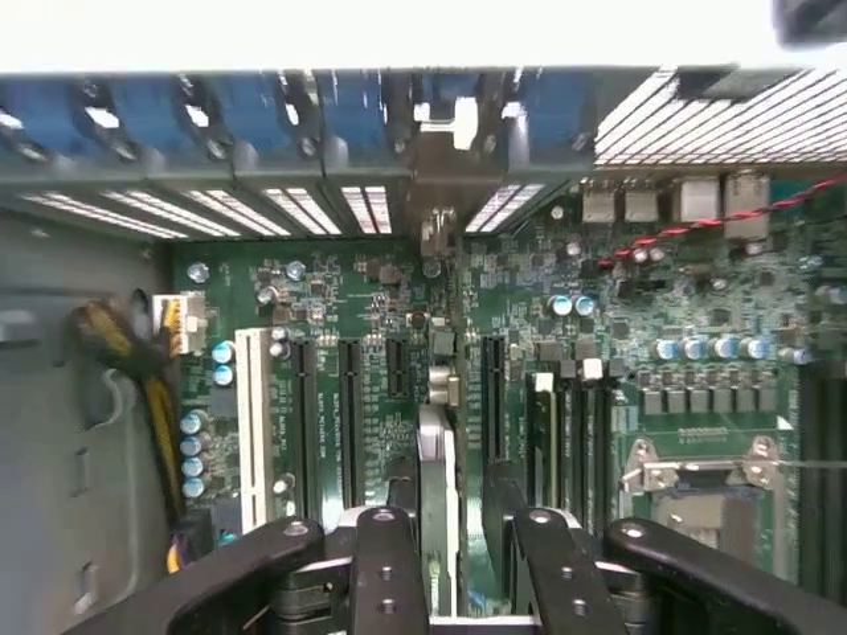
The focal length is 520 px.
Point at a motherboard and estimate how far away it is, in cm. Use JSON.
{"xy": [627, 367], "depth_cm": 23.0}
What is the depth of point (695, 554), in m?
0.090
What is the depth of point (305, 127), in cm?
11.2
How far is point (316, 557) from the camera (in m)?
0.096
